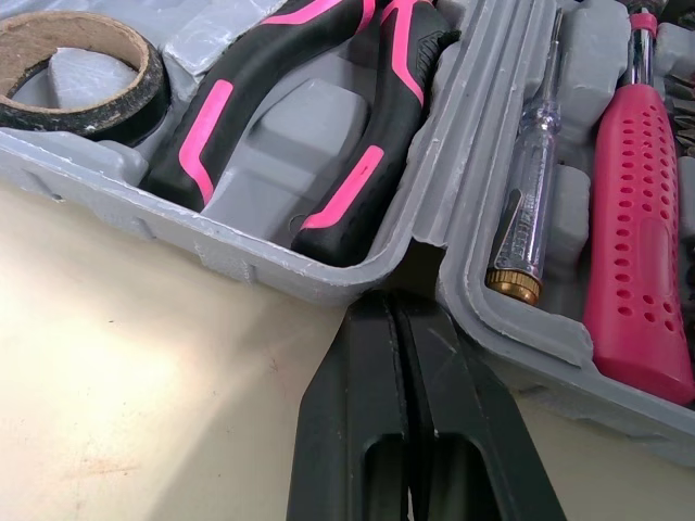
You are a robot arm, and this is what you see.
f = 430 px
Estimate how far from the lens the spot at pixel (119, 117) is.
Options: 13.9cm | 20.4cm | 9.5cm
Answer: 9.5cm
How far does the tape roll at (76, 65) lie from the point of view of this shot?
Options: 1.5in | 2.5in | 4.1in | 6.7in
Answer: 4.1in
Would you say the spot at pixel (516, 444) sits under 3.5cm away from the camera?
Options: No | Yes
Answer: No
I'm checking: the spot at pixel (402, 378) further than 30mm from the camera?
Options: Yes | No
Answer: Yes
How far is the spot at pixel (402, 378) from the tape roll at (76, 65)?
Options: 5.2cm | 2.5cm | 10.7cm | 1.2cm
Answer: 10.7cm
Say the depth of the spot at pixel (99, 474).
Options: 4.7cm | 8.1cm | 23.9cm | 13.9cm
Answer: 8.1cm
